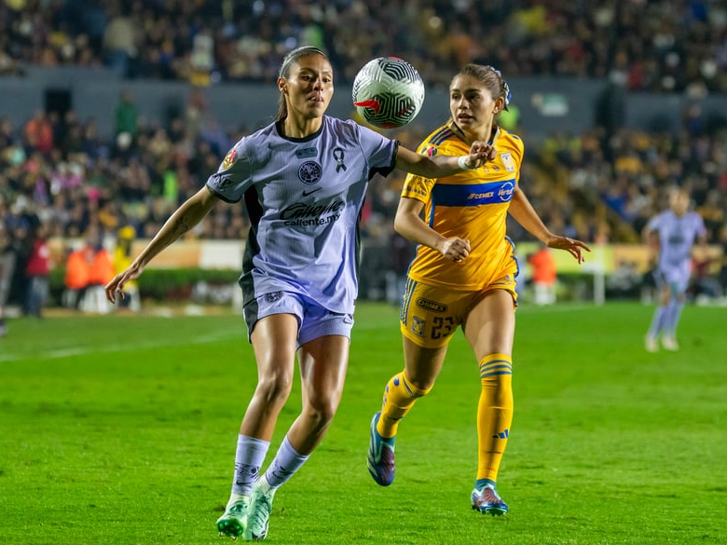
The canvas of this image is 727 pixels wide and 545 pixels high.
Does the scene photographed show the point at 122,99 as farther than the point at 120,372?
Yes

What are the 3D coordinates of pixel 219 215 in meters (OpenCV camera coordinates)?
(-3.65, -1.44, 34.03)

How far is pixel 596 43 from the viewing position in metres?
42.3

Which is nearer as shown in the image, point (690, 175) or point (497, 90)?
point (497, 90)

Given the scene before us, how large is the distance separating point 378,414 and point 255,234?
7.51 feet

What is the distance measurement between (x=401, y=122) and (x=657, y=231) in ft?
45.9

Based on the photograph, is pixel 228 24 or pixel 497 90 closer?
pixel 497 90

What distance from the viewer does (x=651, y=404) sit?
13067 mm

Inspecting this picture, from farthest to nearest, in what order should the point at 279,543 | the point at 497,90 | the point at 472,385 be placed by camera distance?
the point at 472,385, the point at 497,90, the point at 279,543

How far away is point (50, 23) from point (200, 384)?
25340 millimetres

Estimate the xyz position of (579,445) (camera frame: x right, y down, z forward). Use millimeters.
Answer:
(1645, 1321, 10208)

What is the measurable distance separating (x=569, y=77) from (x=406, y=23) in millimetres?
5257

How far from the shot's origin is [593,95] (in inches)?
1604

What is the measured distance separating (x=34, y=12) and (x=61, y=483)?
31272mm

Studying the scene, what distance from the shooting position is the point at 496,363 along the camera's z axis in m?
7.37

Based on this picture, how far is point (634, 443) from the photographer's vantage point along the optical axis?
10.3 m

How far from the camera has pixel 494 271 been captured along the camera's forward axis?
7768mm

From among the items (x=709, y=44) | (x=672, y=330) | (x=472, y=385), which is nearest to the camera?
(x=472, y=385)

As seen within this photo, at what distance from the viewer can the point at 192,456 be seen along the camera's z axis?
9.28 metres

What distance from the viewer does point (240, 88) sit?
37681mm

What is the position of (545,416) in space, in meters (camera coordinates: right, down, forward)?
(1.64, 1.30, 12.04)

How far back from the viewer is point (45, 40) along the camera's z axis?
121 ft

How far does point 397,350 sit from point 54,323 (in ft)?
27.1
